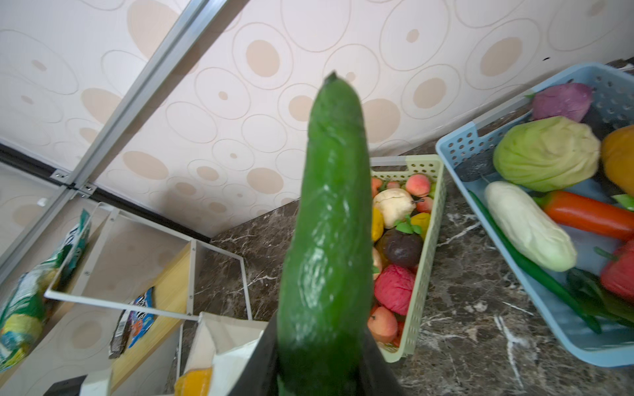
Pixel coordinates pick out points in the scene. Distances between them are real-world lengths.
Going straight from point x=65, y=49 to point x=291, y=49 covers 39 cm.
Point x=441, y=238 lies at a distance from point x=267, y=259 of about 44 cm.
Point x=291, y=49 is at a depth of 37 cm.
The straight-line distance between point x=544, y=57 and point x=171, y=279 is 86 cm.
The camera sees point x=441, y=238 at a depth of 38 cm.
From the camera's viewpoint, the closer of point x=457, y=56 and point x=267, y=259 is point x=457, y=56.
